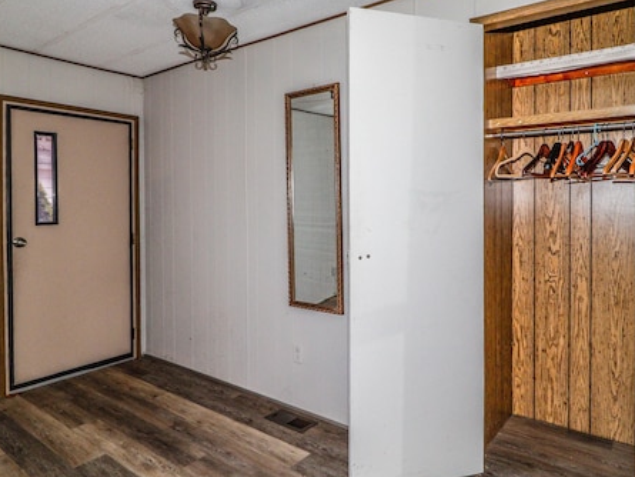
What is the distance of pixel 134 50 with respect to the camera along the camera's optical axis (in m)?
3.62

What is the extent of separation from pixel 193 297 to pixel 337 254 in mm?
1564

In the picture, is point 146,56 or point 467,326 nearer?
point 467,326

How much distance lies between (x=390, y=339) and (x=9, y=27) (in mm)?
3115

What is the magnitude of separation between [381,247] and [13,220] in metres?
2.88

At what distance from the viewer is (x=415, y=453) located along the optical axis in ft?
7.26

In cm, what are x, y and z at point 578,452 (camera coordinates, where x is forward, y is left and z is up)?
(243, -141, -115)

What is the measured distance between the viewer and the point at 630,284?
8.13ft

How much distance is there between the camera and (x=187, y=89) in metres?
3.94

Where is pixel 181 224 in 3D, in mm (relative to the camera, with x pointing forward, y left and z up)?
(4021, 1119, 111)

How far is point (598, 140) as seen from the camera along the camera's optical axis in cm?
249

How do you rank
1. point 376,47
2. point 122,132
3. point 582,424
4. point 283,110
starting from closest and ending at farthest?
1. point 376,47
2. point 582,424
3. point 283,110
4. point 122,132

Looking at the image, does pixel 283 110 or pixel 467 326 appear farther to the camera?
pixel 283 110

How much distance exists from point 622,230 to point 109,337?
394 centimetres

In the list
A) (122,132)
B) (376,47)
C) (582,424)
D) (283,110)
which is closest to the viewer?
(376,47)

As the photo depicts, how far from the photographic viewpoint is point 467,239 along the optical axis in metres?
2.26

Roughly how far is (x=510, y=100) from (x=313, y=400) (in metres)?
2.24

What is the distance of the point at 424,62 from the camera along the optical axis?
218 centimetres

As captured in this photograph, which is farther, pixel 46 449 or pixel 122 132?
pixel 122 132

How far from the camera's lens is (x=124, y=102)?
427 centimetres

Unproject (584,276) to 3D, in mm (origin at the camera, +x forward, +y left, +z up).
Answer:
(2612, -1544, -219)

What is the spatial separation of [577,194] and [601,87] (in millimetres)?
595

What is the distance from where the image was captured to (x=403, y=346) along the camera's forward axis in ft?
7.17
